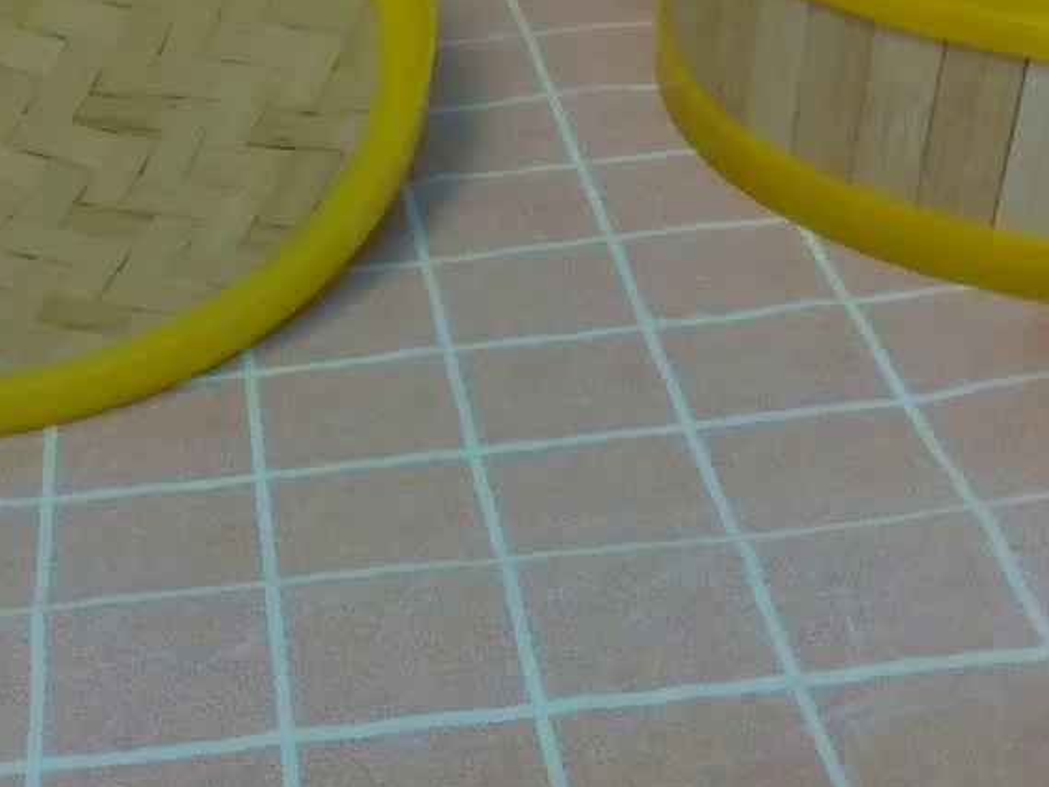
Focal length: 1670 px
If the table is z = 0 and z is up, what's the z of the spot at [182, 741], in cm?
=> Its height is 0.0 centimeters.
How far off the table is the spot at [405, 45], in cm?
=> It's 3.2 centimeters up.
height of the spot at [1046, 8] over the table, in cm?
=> Its height is 6.8 centimeters.
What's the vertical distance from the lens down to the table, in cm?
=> The camera is at 23.4 centimeters.
